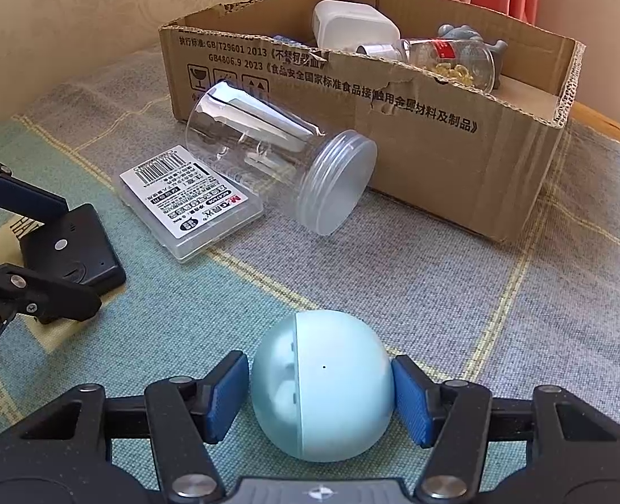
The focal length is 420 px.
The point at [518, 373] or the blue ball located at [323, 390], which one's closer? blue ball located at [323, 390]
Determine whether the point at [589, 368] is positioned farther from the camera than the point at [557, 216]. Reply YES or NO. NO
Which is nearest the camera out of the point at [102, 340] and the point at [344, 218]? point at [102, 340]
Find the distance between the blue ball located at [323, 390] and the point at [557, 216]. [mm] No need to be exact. 197
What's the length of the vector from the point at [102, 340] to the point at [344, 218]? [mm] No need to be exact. 128
